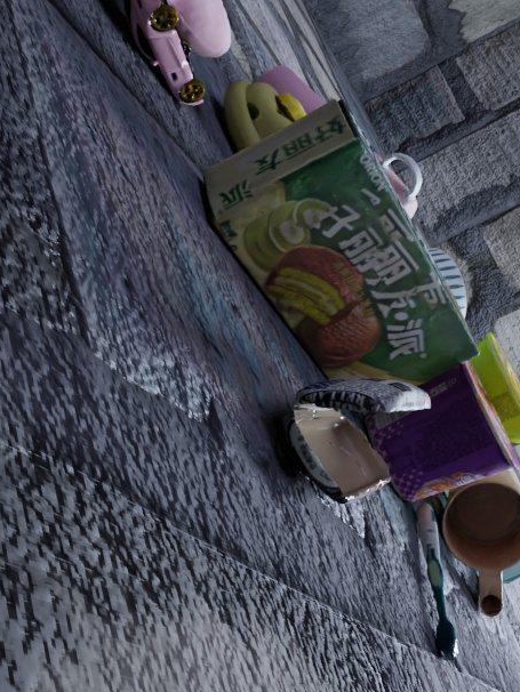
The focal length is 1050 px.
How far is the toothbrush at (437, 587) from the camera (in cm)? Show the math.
Opposite edges: (424, 502), (449, 660)
True size parallel to the image plane ~ 12.2 cm
Apparent size = sqrt((449 - 424)**2 + (660 - 502)**2) = 160 px
Depth = focal length * true size / apparent size = 1050 * 12.2 / 160 = 80.1 cm
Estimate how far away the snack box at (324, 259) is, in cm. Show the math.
Opposite edges: (282, 127), (421, 384)
True size parallel to the image plane ~ 21.6 cm
Apparent size = sqrt((421 - 282)**2 + (384 - 127)**2) = 292 px
Depth = focal length * true size / apparent size = 1050 * 21.6 / 292 = 77.7 cm
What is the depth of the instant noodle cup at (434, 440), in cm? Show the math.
Opposite edges: (390, 481), (502, 424)
True size parallel to the image plane ~ 10.4 cm
Apparent size = sqrt((502 - 390)**2 + (481 - 424)**2) = 126 px
Depth = focal length * true size / apparent size = 1050 * 10.4 / 126 = 86.7 cm
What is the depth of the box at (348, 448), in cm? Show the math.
Opposite edges: (292, 406), (430, 406)
True size parallel to the image plane ~ 8.5 cm
Apparent size = 430 - 292 = 138 px
Depth = focal length * true size / apparent size = 1050 * 8.5 / 138 = 64.7 cm
